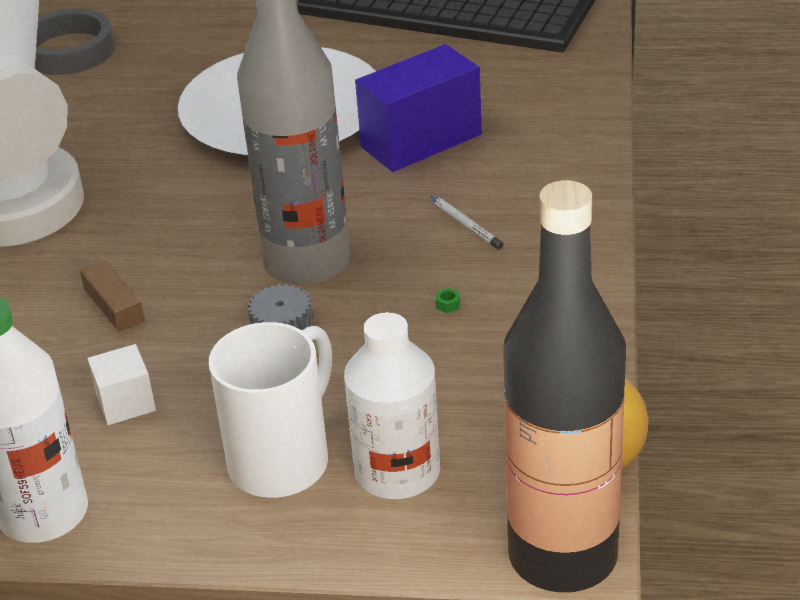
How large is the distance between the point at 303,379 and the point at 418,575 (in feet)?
0.514

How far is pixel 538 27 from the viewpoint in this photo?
64.84 inches

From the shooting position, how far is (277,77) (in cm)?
124.4

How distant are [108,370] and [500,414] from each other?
302mm

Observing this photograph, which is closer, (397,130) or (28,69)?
(28,69)

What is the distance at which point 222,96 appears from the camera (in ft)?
5.236

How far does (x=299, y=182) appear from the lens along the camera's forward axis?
4.262 ft

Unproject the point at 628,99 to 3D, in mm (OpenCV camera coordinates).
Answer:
(222, -195, 1562)

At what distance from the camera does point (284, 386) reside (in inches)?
43.67

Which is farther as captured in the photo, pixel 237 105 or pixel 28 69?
pixel 237 105

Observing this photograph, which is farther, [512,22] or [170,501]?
[512,22]

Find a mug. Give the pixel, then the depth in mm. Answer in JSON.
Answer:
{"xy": [275, 419], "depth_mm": 1123}

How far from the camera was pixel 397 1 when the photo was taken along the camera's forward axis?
1.708 m

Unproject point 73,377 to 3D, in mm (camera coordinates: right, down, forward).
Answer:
(-262, 62, 1288)

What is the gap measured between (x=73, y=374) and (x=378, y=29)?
0.585 metres

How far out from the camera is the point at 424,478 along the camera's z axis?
116.0cm

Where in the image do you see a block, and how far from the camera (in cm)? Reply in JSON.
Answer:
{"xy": [419, 107], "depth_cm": 146.5}

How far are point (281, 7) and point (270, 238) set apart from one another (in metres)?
0.210

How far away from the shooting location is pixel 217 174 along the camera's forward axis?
1.502 m
